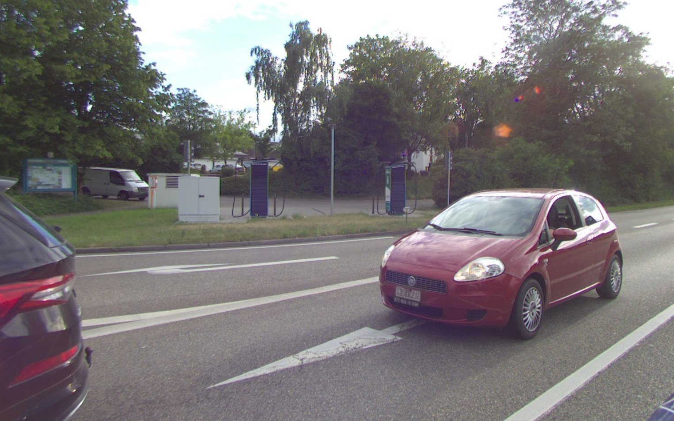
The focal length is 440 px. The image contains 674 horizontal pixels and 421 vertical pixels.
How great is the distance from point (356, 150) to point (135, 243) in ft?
93.6

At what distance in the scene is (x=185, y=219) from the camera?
1605 cm

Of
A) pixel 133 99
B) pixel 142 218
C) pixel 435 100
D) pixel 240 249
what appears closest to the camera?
pixel 240 249

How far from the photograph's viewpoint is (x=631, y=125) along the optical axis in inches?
1318

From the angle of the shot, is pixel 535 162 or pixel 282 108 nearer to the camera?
pixel 535 162

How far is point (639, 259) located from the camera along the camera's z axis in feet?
30.3

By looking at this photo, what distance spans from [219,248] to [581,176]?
107ft

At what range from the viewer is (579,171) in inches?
1296

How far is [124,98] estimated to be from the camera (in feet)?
66.3

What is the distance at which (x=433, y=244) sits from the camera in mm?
4758

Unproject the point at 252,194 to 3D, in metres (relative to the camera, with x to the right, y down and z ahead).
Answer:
(-3.39, -0.62, 17.38)

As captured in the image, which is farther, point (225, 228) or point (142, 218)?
point (142, 218)

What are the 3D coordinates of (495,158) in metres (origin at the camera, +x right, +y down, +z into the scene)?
(9.40, -3.01, 26.57)

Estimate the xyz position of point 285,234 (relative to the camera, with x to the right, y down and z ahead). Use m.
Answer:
(-1.41, 0.63, 12.05)

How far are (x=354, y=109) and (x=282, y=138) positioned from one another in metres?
7.10

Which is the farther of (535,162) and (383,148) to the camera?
(383,148)

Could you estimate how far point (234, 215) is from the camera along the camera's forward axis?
18120 millimetres

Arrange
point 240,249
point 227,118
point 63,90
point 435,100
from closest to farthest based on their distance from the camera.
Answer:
point 240,249, point 63,90, point 435,100, point 227,118

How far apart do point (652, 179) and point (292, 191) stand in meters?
33.1

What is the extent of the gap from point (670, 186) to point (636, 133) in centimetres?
1885

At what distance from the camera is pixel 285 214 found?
19379 mm

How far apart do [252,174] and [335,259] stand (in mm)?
9270

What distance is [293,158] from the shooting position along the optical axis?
118 ft
